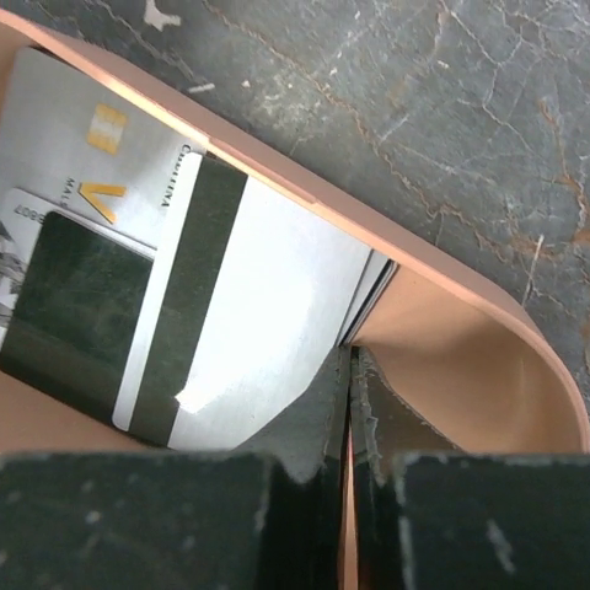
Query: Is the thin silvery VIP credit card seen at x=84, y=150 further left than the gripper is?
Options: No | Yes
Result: Yes
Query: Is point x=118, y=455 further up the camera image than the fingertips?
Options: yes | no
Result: no
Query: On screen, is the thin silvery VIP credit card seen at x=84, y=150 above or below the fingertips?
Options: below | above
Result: above
